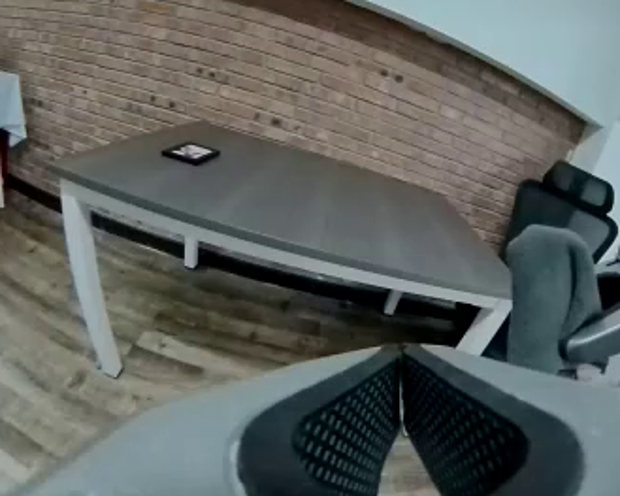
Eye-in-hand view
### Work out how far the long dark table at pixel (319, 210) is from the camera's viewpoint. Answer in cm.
78.7 centimetres

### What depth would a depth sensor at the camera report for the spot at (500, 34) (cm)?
80.1 centimetres

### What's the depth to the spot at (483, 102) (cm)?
106.4 centimetres

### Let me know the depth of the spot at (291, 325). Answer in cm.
149.2 centimetres

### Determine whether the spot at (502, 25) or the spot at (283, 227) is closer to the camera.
The spot at (283, 227)

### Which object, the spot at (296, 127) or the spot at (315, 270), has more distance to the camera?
The spot at (296, 127)

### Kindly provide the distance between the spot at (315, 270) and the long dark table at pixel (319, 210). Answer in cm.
22.1 centimetres

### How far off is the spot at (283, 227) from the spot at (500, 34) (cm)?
117.1 centimetres

